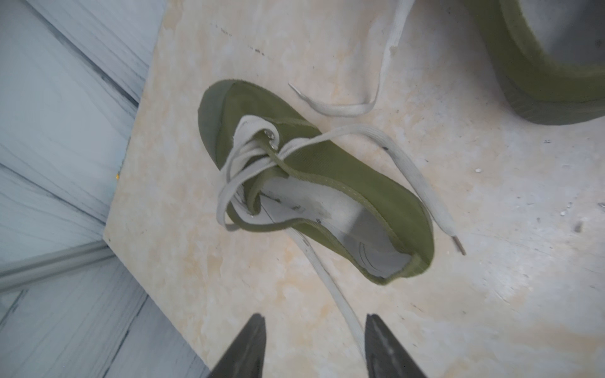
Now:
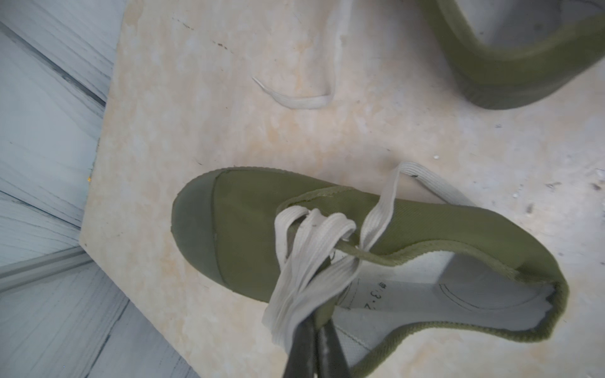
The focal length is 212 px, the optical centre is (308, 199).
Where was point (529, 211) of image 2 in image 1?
[578, 230]
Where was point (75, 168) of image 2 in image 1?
[105, 166]
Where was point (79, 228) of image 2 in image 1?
[104, 223]
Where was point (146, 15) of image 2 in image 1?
[184, 20]
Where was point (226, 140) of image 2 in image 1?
hidden
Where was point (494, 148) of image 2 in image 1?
[542, 163]
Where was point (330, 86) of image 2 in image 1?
[369, 95]
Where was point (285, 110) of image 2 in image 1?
[320, 116]
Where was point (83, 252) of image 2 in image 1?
[106, 247]
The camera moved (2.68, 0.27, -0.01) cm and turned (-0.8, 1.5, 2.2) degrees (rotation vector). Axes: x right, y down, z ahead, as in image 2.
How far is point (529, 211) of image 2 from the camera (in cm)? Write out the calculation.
Same point in image 1: (578, 230)
Lens distortion: small
Without the rotation = (578, 230) rotated by (0.8, -1.5, -2.2) degrees = (564, 216)
Shift in x = 564 − 529 = 35 px
Pixels from centre = 564 − 308 = 256 px
Depth = (focal length × move right − pixels from centre × move ahead) / shift = (212 × 2.68 − 256 × (-0.01)) / 35 = (568.16 − (-2.56)) / 35 = 570.72 / 35 = 16.3 cm
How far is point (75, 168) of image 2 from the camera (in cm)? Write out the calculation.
Same point in image 1: (105, 166)
Lens distortion: small
Without the rotation = (105, 166) rotated by (0.8, -1.5, -2.2) degrees = (92, 170)
Shift in x = 92 − 75 = 17 px
Pixels from centre = 92 − 308 = -216 px
Depth = (focal length × move right − pixels from centre × move ahead) / shift = (212 × 2.68 − (-216) × (-0.01)) / 17 = (568.16 − 2.16) / 17 = 566 / 17 = 33.3 cm
